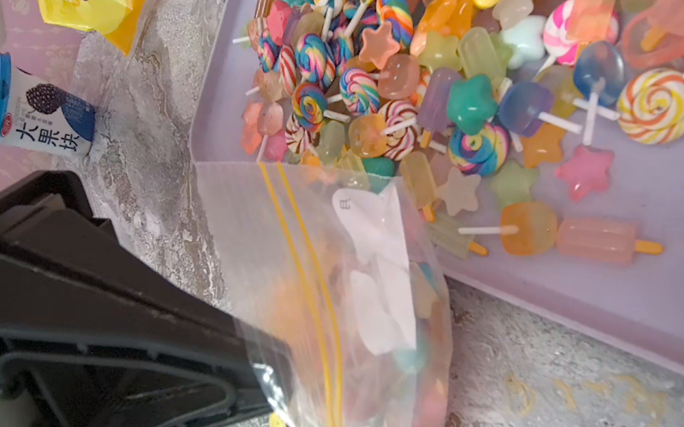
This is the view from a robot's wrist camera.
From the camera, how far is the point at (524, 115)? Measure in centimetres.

19.7 cm

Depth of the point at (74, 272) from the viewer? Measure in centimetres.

11.5 cm

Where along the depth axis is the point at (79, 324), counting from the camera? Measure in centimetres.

10.4 cm

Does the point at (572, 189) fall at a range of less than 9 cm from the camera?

nope

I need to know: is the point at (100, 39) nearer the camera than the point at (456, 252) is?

nope

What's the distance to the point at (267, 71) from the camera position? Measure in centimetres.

31.2 cm

